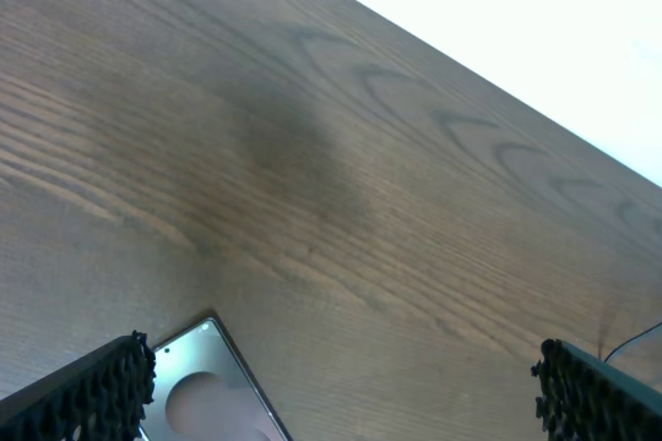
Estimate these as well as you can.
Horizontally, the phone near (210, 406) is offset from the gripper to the left.
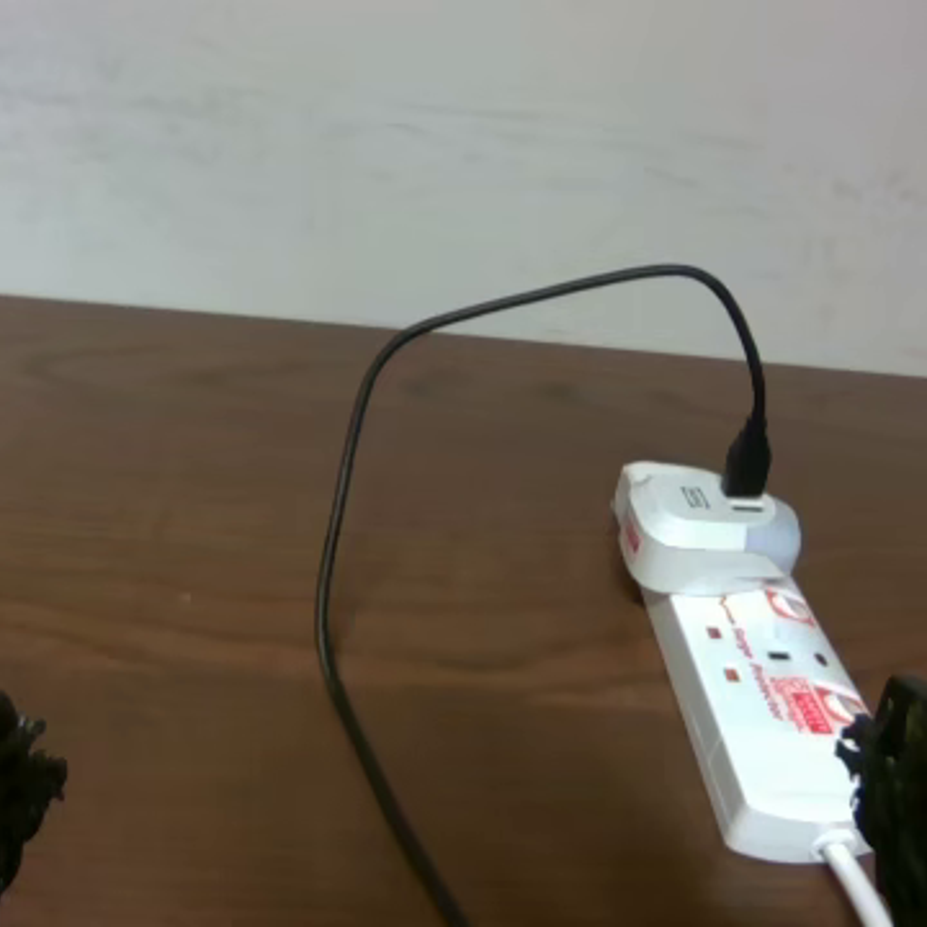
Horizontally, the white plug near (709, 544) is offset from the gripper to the right.
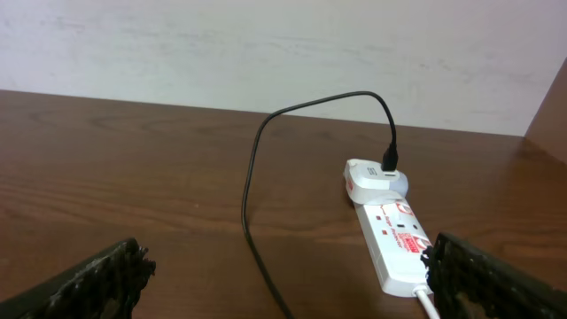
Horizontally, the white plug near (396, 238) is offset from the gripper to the right.
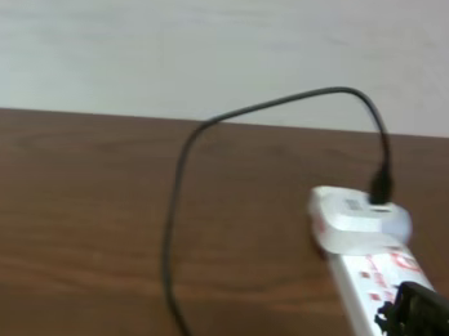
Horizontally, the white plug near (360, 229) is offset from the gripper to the right.
